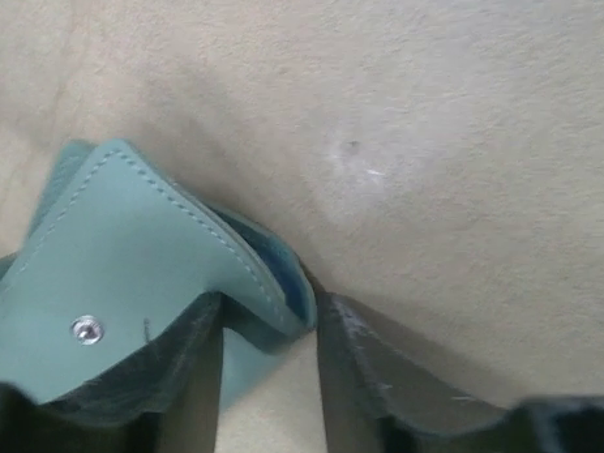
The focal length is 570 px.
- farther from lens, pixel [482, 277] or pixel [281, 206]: pixel [281, 206]
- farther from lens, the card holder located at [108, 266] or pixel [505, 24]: the card holder located at [108, 266]
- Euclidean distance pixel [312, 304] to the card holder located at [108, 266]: 2 in
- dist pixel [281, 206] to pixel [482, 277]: 2 in
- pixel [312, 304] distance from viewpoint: 6 in
